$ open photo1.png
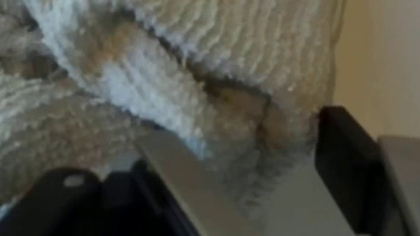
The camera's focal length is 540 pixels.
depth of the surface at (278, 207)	201 mm
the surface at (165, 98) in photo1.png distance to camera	134 mm
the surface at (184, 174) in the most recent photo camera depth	105 mm
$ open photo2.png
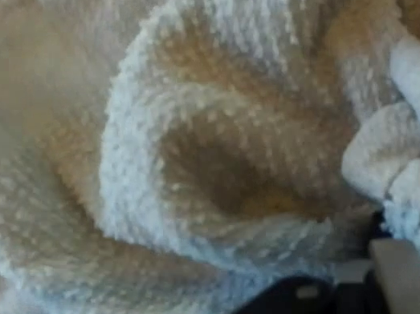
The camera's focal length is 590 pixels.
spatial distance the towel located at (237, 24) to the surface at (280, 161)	34 mm
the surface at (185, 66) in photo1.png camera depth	136 mm
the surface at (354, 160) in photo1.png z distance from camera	127 mm
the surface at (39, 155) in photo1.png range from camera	139 mm
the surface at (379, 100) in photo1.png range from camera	196 mm
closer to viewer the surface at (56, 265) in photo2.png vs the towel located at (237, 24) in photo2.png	the towel located at (237, 24) in photo2.png
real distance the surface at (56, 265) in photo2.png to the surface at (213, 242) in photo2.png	48 mm
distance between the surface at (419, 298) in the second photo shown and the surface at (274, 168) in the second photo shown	54 mm
